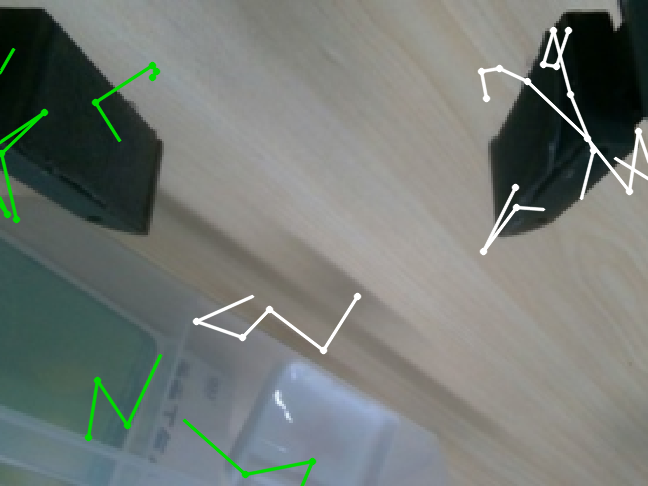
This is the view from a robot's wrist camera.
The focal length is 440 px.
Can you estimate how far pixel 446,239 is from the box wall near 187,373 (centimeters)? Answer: 14.0 centimeters
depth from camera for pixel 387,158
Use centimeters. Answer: 18.1 centimeters
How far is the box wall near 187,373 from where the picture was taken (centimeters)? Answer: 21.8 centimeters
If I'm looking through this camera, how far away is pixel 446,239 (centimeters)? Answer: 20.4 centimeters
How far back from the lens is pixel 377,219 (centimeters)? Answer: 19.7 centimeters
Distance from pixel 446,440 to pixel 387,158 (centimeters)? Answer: 21.8 centimeters
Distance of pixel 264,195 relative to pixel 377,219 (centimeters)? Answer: 5.1 centimeters
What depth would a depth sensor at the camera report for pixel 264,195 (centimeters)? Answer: 19.0 centimeters
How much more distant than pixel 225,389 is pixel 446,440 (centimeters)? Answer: 6.5 centimeters
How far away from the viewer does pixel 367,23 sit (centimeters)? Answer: 15.2 centimeters
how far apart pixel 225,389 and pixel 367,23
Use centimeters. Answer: 18.5 centimeters
